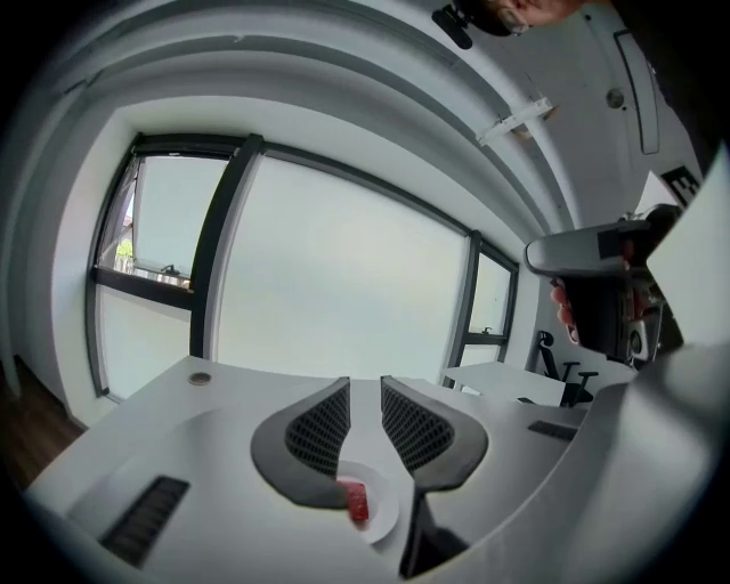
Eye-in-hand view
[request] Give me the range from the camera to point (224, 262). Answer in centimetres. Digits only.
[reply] 68.1
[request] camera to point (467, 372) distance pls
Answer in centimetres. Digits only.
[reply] 84.8
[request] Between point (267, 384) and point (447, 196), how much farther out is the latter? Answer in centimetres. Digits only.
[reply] 50.2
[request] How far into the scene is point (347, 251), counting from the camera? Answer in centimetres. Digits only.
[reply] 93.5
